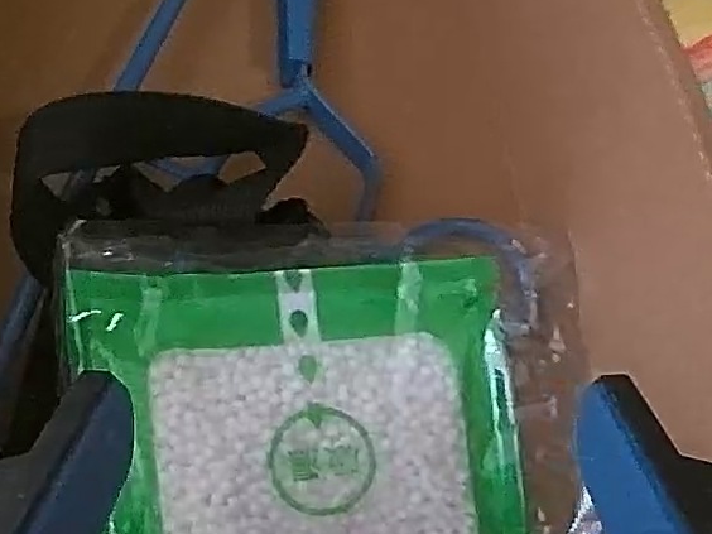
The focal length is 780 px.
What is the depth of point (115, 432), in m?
0.101
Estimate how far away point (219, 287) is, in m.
0.226
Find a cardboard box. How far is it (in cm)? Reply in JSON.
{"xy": [495, 44], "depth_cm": 33.5}
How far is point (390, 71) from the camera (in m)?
0.339
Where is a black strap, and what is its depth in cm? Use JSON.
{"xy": [102, 136], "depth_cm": 22.8}
